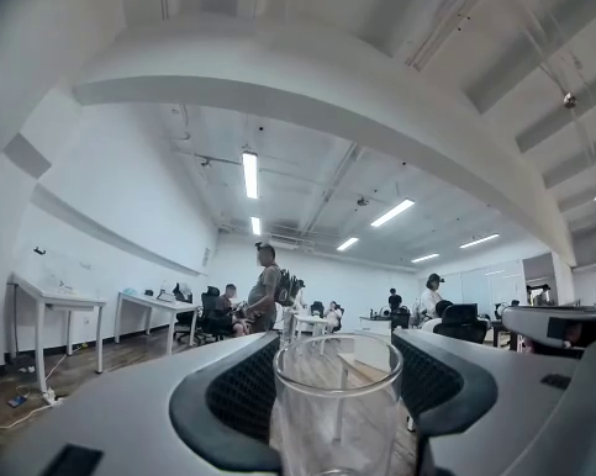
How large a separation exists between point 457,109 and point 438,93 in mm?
272

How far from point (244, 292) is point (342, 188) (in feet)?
14.38

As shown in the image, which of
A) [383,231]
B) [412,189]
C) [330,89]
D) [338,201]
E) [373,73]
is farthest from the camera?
[383,231]

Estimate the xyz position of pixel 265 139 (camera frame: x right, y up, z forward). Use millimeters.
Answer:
(-551, 1567, 2845)

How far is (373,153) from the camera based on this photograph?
2.91 metres

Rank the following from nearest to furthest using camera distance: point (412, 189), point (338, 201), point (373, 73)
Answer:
point (373, 73) → point (412, 189) → point (338, 201)

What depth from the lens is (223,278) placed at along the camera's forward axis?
5962 millimetres

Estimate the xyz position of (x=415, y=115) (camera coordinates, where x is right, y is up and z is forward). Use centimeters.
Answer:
(81.7, 92.1, 104.8)

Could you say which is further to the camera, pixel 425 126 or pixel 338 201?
pixel 338 201

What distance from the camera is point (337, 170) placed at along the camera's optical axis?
3.17 metres

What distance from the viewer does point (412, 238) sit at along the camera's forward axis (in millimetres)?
5938

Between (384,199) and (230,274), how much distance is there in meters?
5.14

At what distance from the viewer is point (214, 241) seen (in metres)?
6.02

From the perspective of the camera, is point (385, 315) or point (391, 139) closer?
point (391, 139)

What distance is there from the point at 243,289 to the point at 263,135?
4700mm

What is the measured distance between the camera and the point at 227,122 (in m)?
2.53

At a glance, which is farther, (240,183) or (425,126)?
(240,183)

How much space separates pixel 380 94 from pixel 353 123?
0.39 meters

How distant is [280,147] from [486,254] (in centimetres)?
639.9

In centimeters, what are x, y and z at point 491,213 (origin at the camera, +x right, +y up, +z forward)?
(525.3, 71.6, 344.2)

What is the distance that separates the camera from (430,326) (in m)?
1.26

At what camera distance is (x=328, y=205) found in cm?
479.7

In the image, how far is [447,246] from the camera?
549.0 cm
